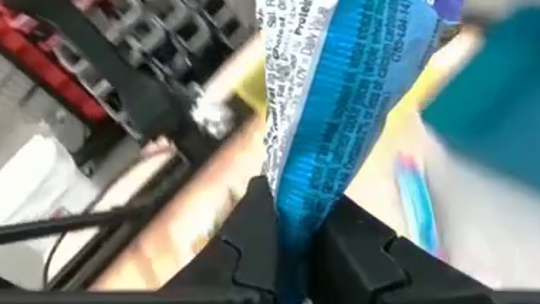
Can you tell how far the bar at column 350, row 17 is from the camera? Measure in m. Roughly 0.075 meters.
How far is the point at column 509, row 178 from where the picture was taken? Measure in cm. Close to 46.9 centimeters.
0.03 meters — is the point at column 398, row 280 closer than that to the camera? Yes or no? No
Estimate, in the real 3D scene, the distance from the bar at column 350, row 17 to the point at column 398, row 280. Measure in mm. I get 41 millimeters.
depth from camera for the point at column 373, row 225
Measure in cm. The point at column 373, row 225 sits about 8.1 centimeters away.
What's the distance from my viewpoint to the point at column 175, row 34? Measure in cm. The camera is 234.3 centimeters from the point at column 175, row 34.
